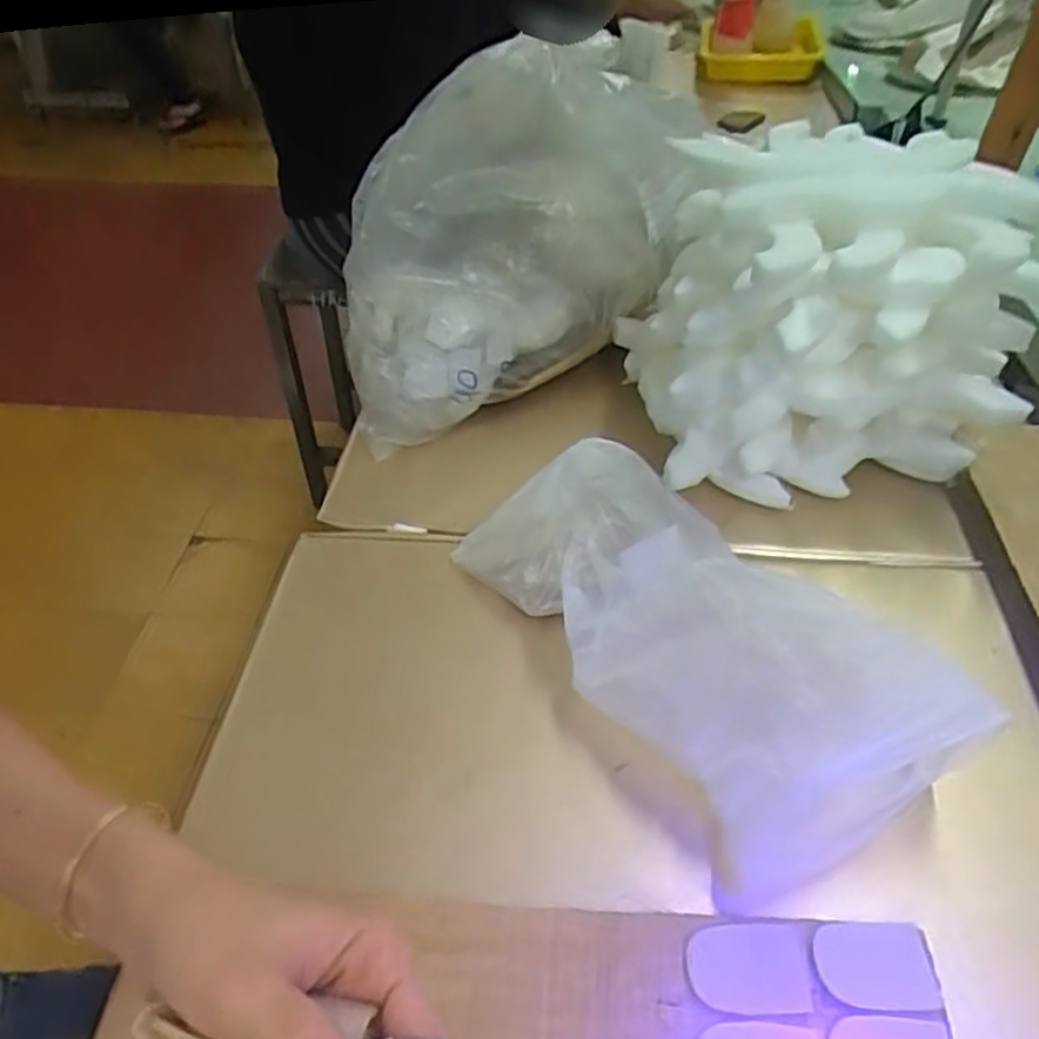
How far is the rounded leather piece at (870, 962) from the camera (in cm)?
31.6
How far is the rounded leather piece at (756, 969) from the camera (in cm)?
31.6
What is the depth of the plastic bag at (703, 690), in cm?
41.0
